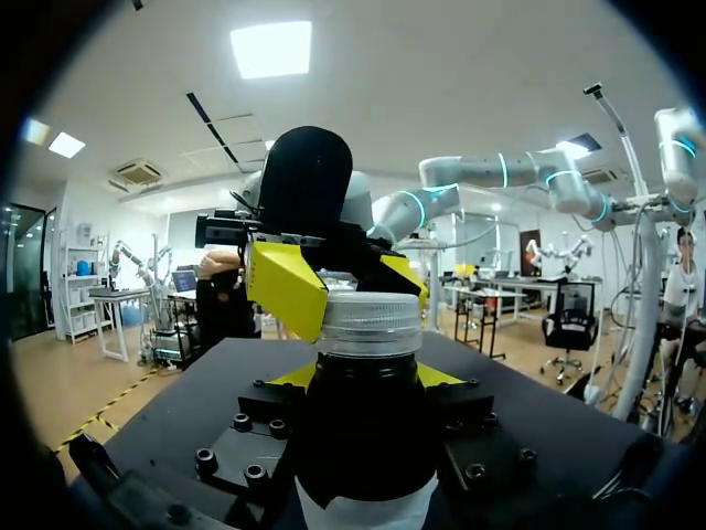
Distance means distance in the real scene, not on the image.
(1) Kindly provide the distance between the spot at (193, 412) and the spot at (522, 317).
Solution: about 4.99 m
(2) Kindly provide the distance between the spot at (506, 338) and the spot at (538, 327).
Solution: about 0.98 m
(3) Kindly provide the distance between the spot at (463, 329) and the spot at (184, 202).
Solution: about 5.27 m
(4) which of the spot at (506, 338) and the spot at (463, 329) does the camera see from farther away
Solution: the spot at (463, 329)
(5) Find the depth of the spot at (193, 412).
Solution: about 0.25 m
(6) please estimate depth for the spot at (184, 202)
Solution: about 3.21 m
